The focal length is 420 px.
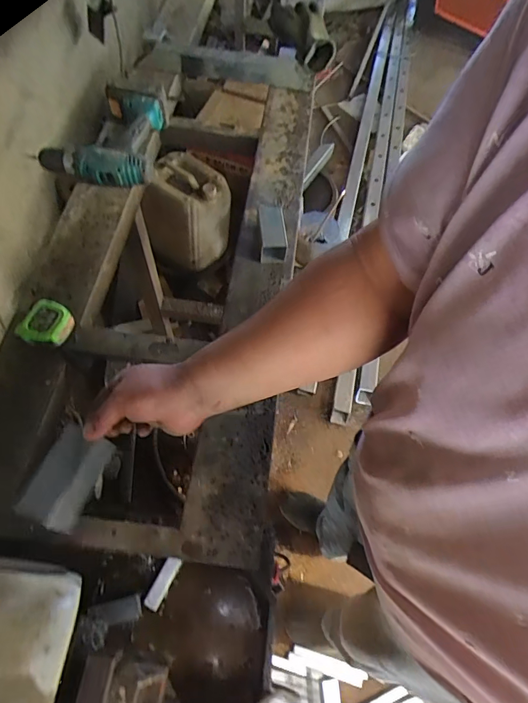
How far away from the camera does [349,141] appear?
213.6 centimetres

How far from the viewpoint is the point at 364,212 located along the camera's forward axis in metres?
1.85

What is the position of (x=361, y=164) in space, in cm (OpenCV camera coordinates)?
(47.0, -90.2, 201.8)

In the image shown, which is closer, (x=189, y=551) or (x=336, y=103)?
(x=189, y=551)

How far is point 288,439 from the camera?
4.476ft

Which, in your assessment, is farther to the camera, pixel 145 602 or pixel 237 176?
pixel 237 176

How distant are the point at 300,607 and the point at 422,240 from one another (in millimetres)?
1176

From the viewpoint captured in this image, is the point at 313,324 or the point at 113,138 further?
the point at 113,138

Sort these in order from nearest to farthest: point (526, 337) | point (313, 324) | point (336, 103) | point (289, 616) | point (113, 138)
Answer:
1. point (526, 337)
2. point (313, 324)
3. point (113, 138)
4. point (289, 616)
5. point (336, 103)

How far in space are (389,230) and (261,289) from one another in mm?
330

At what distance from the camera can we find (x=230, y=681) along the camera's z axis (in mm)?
574

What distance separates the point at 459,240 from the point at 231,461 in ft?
1.24

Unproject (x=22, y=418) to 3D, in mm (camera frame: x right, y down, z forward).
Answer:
(-311, 86, 539)

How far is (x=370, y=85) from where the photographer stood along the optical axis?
2350 mm

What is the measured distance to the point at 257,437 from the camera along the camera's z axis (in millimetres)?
543

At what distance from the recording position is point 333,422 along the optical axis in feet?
4.55

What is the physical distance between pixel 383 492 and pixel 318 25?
3.173ft

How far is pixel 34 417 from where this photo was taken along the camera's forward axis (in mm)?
534

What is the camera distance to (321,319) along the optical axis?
0.39 meters

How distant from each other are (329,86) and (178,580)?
2299 mm

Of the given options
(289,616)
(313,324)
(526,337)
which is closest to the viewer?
(526,337)

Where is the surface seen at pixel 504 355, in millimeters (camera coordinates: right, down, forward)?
(125, 2, 218)

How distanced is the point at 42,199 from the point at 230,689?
138.7cm
